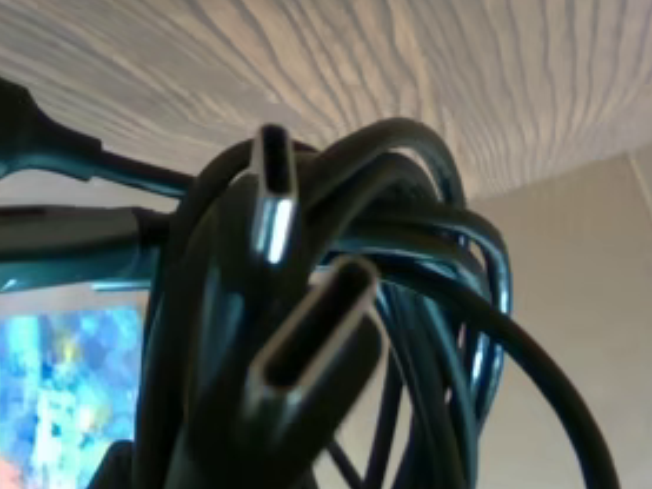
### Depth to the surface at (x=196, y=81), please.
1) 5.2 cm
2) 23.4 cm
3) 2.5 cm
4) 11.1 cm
2

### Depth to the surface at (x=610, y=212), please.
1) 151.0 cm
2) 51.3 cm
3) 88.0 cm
3

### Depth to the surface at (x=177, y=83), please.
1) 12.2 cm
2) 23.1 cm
2

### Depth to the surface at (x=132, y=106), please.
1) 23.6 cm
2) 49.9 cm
1

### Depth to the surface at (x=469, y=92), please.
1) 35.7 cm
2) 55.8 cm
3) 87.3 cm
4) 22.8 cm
1

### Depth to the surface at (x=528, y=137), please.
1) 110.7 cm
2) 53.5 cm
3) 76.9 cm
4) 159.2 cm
2

